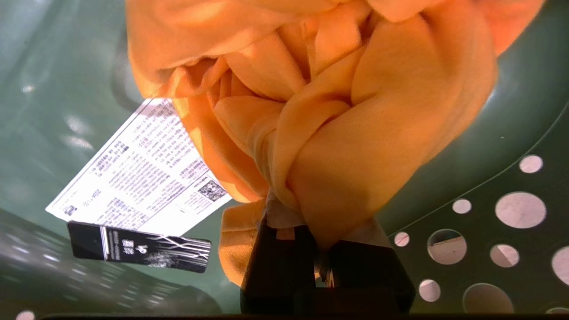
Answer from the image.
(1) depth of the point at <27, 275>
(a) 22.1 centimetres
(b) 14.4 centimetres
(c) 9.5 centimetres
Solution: (a)
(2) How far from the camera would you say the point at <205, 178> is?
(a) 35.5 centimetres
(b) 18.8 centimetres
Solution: (b)
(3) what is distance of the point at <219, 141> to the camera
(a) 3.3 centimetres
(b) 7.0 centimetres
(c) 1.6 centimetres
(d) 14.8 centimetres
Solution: (d)
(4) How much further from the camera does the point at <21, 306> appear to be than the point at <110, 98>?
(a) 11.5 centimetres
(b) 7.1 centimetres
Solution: (b)
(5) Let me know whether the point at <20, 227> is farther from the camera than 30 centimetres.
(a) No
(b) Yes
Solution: (a)
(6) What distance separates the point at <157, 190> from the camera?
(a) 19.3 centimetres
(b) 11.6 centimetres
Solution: (a)
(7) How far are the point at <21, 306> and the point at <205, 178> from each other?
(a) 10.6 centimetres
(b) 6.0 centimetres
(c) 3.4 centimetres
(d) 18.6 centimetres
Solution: (d)
